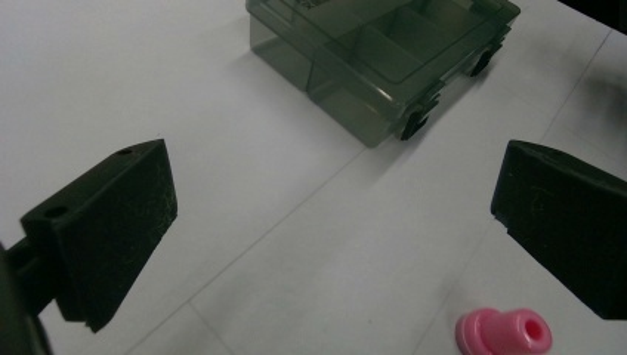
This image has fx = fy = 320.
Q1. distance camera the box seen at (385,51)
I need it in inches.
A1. 8.1 inches

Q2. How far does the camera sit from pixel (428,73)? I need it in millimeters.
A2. 201 millimeters

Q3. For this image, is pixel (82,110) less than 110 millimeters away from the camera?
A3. no

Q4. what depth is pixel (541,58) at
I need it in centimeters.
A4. 33.2 centimeters

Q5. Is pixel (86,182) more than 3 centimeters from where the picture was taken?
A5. yes

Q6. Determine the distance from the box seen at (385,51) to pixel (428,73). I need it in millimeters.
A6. 31 millimeters

